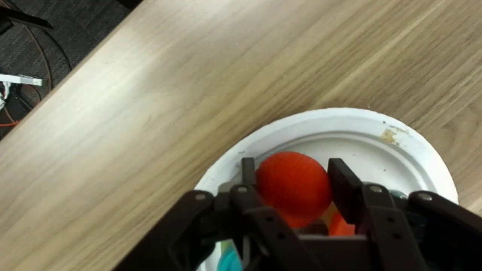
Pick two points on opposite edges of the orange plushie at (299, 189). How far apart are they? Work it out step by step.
Physical size ≈ 4.4 cm
Edge pixels: (267, 158), (324, 213)
Size in the image = √((324 − 267)² + (213 − 158)²) = 79 px
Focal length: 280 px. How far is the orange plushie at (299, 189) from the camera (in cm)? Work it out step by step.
Depth = focal length × physical size / size in the image = 280 × 4.4 / 79 = 15.6 cm
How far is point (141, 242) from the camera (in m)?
0.091
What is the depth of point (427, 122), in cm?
21.0
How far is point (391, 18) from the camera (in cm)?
18.8
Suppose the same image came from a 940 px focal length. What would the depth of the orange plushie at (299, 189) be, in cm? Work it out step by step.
Depth = focal length × physical size / size in the image = 940 × 4.4 / 79 = 52.4 cm
